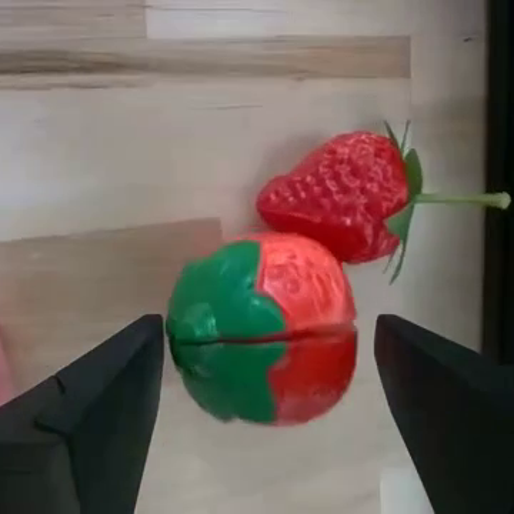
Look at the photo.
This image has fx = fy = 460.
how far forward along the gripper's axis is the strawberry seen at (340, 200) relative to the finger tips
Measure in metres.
0.005
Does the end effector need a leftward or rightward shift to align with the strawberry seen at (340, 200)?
right
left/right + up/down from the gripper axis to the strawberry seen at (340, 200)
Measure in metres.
0.013 to the right, then 0.031 up
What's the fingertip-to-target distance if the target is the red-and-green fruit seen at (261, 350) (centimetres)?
2.0
